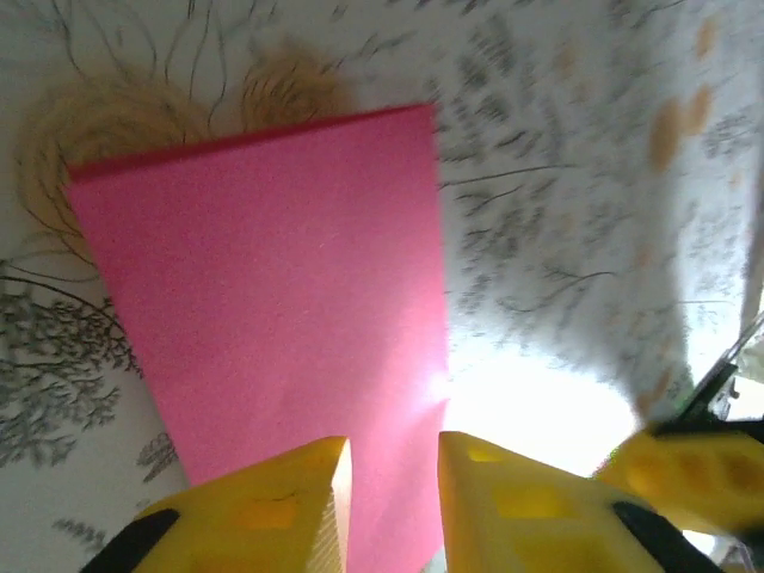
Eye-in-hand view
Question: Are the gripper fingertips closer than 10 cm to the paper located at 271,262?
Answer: yes

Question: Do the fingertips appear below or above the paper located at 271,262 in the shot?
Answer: below

